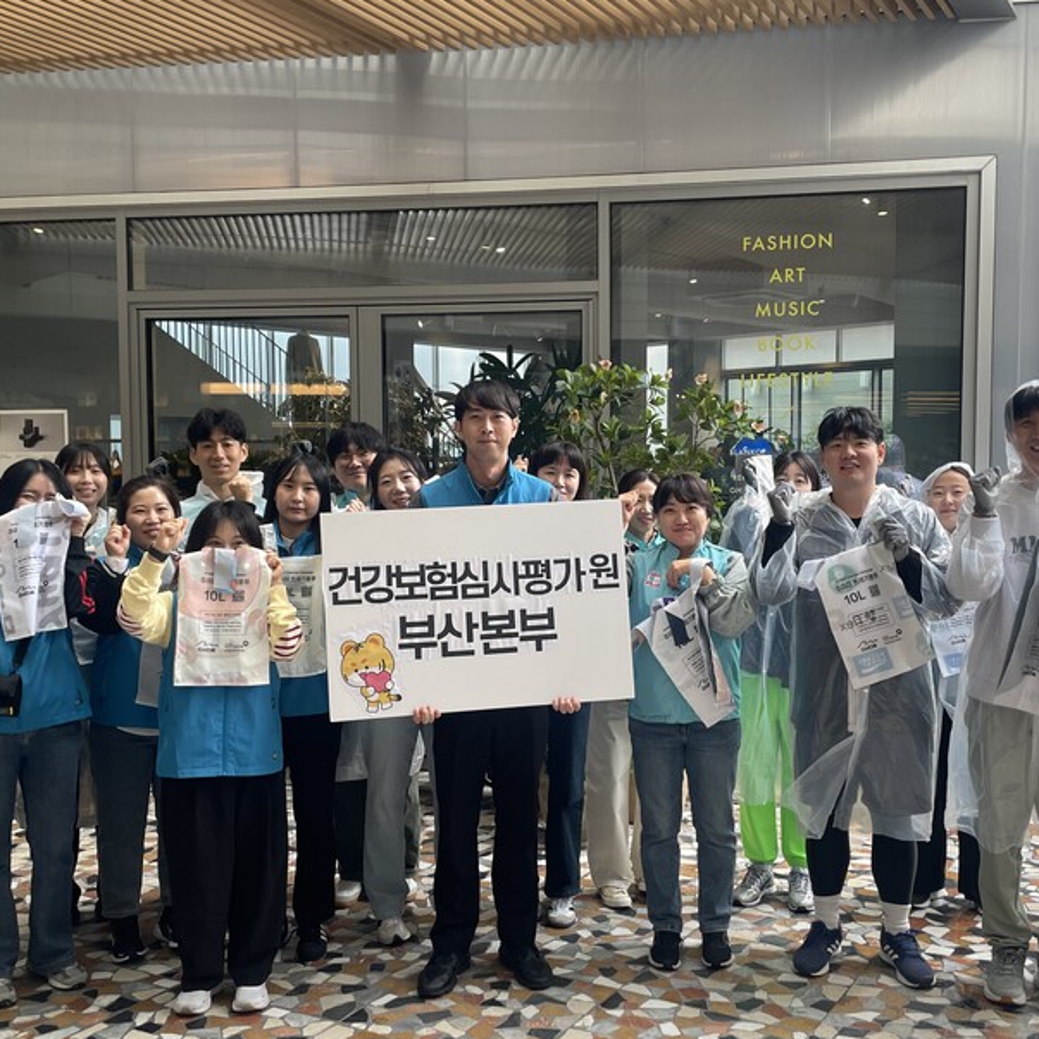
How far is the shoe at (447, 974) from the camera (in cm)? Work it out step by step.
Opposite edges: (457, 954), (422, 1000)
True size across the line of sight ≈ 18.0 cm
Apparent size = √((457 − 422)² + (1000 − 954)²) = 58 px
Focal length ≈ 1240 px
Distance = focal length × true size / apparent size = 1240 × 18.0 / 58 = 384.8 cm
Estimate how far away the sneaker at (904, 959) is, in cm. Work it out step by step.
Opposite edges: (888, 930), (920, 990)
True size across the line of sight ≈ 20.7 cm
Apparent size = √((920 − 888)² + (990 − 930)²) = 68 px
Distance = focal length × true size / apparent size = 1240 × 20.7 / 68 = 377.5 cm
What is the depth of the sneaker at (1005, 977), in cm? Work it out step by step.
Opposite edges: (1006, 945), (1006, 1007)
True size across the line of sight ≈ 18.4 cm
Apparent size = 1007 − 945 = 62 px
Distance = focal length × true size / apparent size = 1240 × 18.4 / 62 = 368.0 cm
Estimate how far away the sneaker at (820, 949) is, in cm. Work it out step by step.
Opposite edges: (826, 925), (801, 977)
True size across the line of sight ≈ 18.7 cm
Apparent size = √((826 − 801)² + (977 − 925)²) = 58 px
Distance = focal length × true size / apparent size = 1240 × 18.7 / 58 = 399.8 cm
